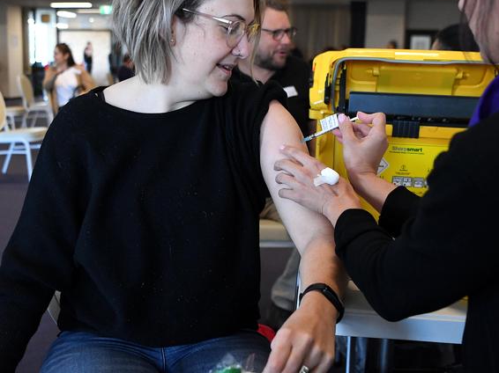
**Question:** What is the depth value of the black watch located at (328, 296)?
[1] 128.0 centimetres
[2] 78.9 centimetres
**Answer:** [1]

